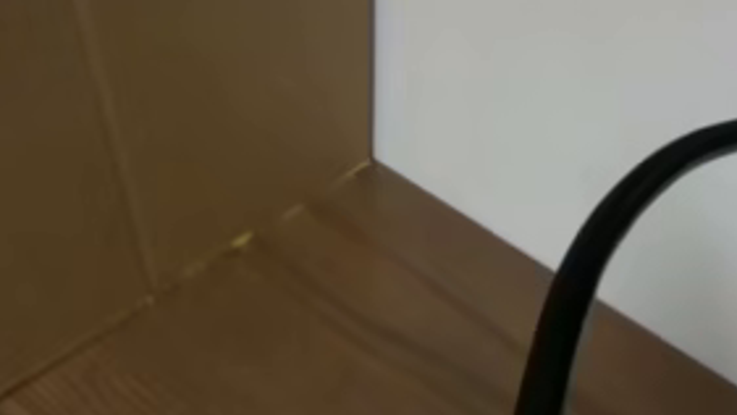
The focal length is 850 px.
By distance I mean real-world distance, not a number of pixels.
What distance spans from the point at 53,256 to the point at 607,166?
369 millimetres

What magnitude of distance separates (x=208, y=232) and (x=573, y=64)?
0.987ft

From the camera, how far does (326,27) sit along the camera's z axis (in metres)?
0.649

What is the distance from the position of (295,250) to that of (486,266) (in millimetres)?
152

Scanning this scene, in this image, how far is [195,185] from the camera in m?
0.634

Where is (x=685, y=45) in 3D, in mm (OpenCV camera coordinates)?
(190, -97, 489)

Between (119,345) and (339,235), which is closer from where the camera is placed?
(119,345)

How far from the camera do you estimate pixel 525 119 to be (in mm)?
615

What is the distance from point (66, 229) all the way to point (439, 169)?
0.948ft

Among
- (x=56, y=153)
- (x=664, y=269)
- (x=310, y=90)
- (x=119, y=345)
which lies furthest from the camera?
(x=310, y=90)

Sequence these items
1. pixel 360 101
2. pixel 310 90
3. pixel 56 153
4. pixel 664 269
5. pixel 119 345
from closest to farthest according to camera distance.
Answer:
pixel 56 153 → pixel 664 269 → pixel 119 345 → pixel 310 90 → pixel 360 101

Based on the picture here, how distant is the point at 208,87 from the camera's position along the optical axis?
1.970 feet

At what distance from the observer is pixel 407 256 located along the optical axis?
27.11 inches

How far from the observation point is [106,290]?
0.623 meters

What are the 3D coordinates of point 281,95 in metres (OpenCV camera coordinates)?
(-0.061, -0.083, 0.652)

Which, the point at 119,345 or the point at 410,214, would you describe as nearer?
the point at 119,345

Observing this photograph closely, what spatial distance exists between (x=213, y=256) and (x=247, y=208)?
0.146 ft

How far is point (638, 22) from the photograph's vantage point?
0.506 meters

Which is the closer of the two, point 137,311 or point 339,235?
point 137,311

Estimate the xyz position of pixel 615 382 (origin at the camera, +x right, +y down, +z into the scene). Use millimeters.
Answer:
(177, 125, 593)

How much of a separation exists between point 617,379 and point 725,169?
17.7cm

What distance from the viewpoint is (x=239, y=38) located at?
1.960 ft

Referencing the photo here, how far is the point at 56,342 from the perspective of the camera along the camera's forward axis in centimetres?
61.2
